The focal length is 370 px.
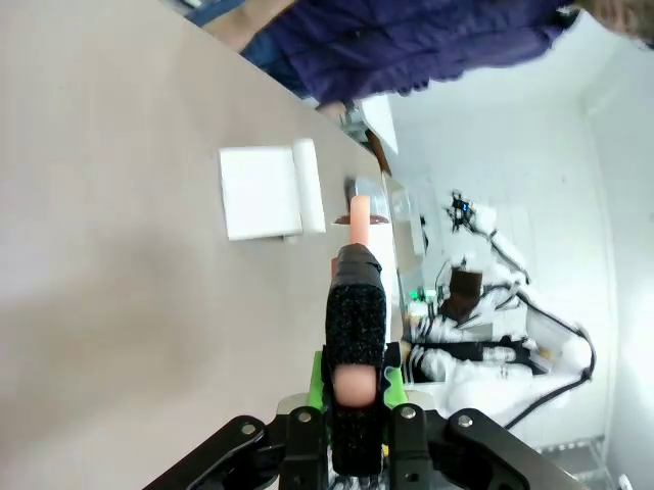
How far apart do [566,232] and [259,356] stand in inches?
162.19

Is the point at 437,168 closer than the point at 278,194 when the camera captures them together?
No

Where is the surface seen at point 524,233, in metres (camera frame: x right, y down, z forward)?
(2.227, -0.214, 3.600)

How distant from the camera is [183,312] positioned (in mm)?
343

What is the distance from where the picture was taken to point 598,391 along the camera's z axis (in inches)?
127.37

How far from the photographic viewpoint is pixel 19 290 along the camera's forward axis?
7.42 inches

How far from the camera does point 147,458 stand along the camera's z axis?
0.260 metres

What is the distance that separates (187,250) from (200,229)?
3.2 cm

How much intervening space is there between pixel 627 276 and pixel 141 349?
14.217 ft

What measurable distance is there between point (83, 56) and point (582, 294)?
14.622ft

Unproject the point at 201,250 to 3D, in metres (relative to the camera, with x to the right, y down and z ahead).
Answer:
(-0.124, -0.002, 0.376)

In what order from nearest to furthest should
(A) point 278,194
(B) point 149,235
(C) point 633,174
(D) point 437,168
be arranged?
(B) point 149,235, (A) point 278,194, (C) point 633,174, (D) point 437,168

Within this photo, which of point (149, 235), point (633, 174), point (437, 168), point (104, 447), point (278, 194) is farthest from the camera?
point (437, 168)

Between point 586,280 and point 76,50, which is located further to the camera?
point 586,280

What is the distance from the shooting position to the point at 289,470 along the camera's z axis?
0.257 feet

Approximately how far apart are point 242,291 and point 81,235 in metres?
0.220

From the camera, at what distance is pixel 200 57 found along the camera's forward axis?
402 mm

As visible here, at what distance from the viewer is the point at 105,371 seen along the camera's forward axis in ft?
0.816

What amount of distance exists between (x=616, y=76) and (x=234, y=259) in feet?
13.479

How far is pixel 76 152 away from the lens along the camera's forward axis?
24.3cm

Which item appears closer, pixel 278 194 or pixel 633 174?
pixel 278 194

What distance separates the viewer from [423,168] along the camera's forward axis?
3919mm

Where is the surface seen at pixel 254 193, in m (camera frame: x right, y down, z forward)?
(-0.075, -0.070, 0.426)
